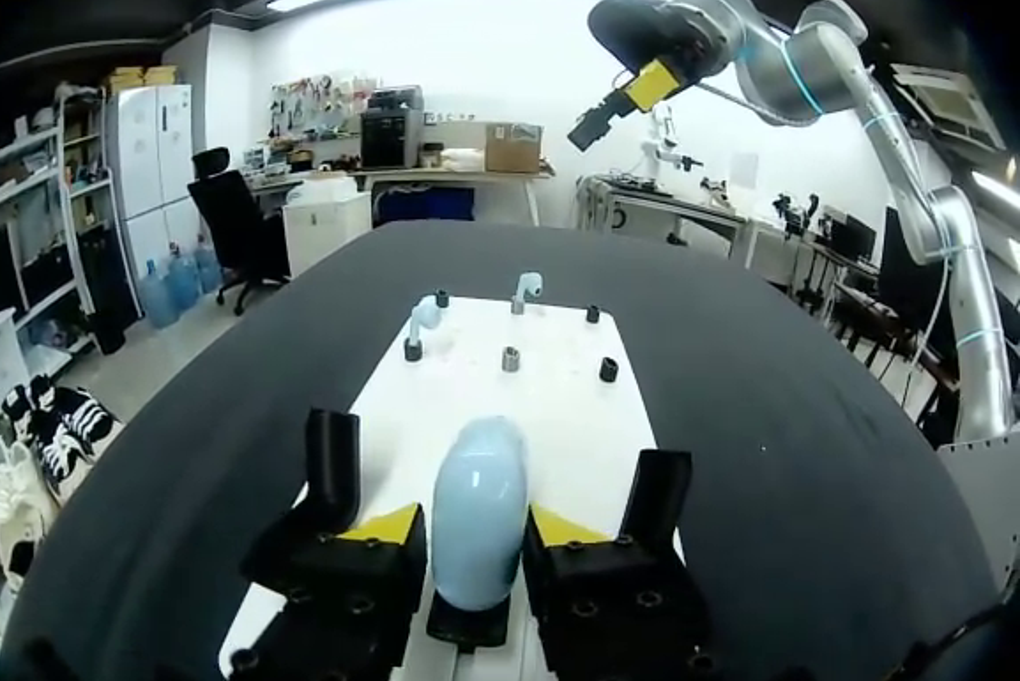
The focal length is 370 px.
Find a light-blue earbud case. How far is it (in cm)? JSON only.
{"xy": [476, 513], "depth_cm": 8.4}
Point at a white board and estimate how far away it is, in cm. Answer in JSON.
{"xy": [561, 407], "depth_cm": 19.6}
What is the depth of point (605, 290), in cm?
36.9
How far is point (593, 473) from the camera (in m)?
0.158
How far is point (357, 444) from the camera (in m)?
0.132
